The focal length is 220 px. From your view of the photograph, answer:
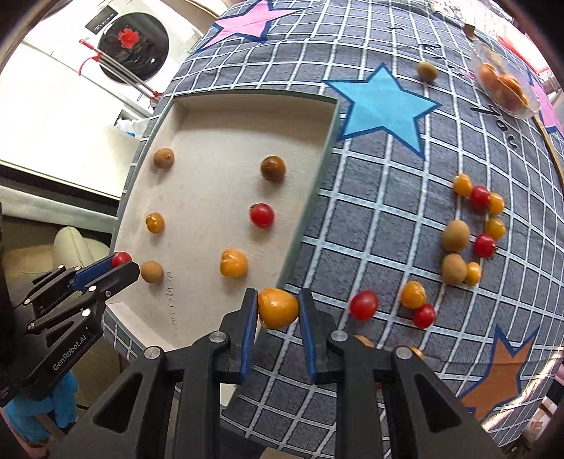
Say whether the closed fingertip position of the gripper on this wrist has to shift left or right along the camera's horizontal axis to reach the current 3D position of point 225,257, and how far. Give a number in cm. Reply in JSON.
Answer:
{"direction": "left", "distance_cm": 4.2}

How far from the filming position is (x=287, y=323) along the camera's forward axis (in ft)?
0.35

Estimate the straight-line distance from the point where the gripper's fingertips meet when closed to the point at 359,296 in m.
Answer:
0.06

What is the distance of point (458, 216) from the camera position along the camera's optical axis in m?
0.14

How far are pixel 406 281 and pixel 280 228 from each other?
0.378 ft

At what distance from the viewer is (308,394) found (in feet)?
0.53

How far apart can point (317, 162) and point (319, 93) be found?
0.291 ft

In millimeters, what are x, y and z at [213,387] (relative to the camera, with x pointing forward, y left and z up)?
(53, 19, -44)

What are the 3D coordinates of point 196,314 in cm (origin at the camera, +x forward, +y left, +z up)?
(19.7, 8.0, -7.3)

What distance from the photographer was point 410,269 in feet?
0.49

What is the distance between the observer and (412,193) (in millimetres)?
155

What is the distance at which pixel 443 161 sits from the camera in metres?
0.15

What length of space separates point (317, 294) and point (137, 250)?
21.9 centimetres

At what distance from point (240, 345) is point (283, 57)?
0.31 m

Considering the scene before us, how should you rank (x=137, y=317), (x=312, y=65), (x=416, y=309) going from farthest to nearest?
(x=137, y=317) > (x=312, y=65) > (x=416, y=309)

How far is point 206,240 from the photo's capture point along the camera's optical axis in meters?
0.20

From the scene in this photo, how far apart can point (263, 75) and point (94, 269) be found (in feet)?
0.92

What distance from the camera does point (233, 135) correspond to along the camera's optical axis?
0.21 m

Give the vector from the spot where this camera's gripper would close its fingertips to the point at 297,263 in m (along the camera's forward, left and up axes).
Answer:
(0.049, -0.016, 0.018)

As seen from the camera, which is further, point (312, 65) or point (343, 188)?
point (312, 65)

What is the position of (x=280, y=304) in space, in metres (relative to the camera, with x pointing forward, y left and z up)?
(0.106, -0.002, -0.032)

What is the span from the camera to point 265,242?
185 mm

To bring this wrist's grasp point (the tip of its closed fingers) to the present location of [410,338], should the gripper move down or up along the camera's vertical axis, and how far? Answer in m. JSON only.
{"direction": "down", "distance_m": 0.045}

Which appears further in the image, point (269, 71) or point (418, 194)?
point (269, 71)

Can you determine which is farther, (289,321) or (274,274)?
(274,274)

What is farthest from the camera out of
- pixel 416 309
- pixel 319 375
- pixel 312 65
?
pixel 312 65

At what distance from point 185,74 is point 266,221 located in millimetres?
309
